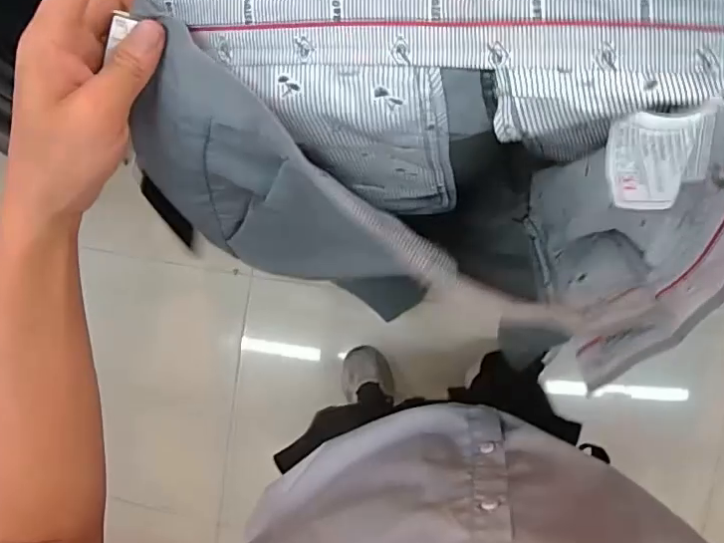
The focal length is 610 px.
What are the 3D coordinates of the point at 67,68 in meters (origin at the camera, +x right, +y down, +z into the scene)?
(-0.126, -0.085, 0.229)

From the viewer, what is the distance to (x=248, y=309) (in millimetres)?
1445

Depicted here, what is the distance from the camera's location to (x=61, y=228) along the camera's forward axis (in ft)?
0.858

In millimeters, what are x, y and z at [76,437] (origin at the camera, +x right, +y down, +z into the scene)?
(-155, 94, 301)

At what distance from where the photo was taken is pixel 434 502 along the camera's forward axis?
35.6 centimetres

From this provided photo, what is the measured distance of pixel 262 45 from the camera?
0.800ft

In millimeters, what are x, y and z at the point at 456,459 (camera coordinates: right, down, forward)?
(65, 130, 406)

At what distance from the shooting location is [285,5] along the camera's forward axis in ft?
0.767

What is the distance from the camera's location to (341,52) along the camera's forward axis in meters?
0.237

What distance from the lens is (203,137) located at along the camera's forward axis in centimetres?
28.5

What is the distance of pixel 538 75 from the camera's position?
21.3cm

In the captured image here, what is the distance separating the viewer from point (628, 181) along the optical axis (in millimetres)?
232
